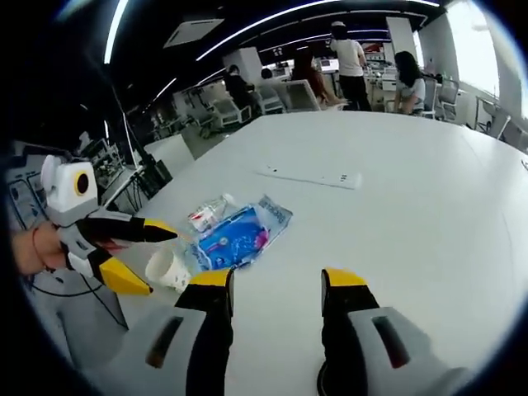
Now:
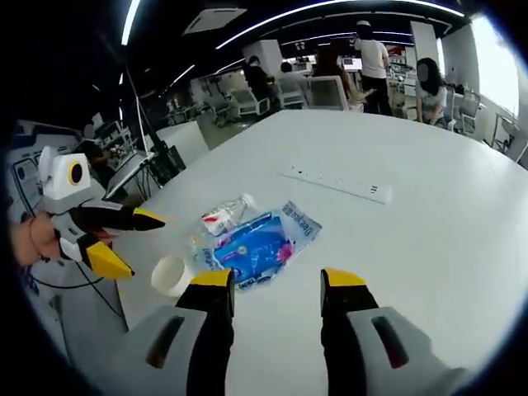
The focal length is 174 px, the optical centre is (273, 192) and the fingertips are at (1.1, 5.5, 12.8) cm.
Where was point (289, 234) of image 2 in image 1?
[263, 223]
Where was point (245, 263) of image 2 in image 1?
[227, 252]
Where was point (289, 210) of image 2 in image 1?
[264, 203]
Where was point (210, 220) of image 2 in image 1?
[196, 218]
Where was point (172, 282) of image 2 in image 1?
[163, 271]
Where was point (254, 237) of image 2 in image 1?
[233, 228]
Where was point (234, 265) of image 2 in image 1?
[218, 254]
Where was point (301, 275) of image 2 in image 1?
[278, 260]
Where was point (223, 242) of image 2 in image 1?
[207, 236]
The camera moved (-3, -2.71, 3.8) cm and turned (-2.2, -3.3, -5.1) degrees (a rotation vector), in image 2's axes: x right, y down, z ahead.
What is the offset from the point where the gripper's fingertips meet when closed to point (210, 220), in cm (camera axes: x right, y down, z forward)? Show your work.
Same point in image 1: (196, 218)
Lens distortion: small
With the camera's turn undone = (196, 218) rotated by (2.2, 3.3, 5.1) degrees = (206, 204)
Parallax in y = 204 - 220 = -16 px
Pixels from centre = 204 - 192 = 12 px
Depth = (focal length * move down - pixels from centre * move ahead) / parallax = (174 * (-2.71) - 12 * 3.8) / (-16) = (-471.54 - 45.6) / (-16) = -517.14 / (-16) = 32.3 cm
Right of the camera ~ -12.4 cm
Down from the camera ~ 5.6 cm
Offset = (right, down, depth) - fingertips = (-12.4, 5.6, 32.3) - (1.1, 5.5, 12.8) = (-13.5, 0.1, 19.5) cm
Between the fingers? no
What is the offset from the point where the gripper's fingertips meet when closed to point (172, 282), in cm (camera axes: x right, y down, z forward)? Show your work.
Same point in image 1: (163, 271)
Lens distortion: too large to triangulate
Depth by eye ~ 19.5 cm
Right of the camera ~ -14.6 cm
Down from the camera ~ 13.1 cm
Offset = (right, down, depth) - fingertips = (-14.6, 13.1, 19.5) - (1.1, 5.5, 12.8) = (-15.7, 7.6, 6.7) cm
Between the fingers? no
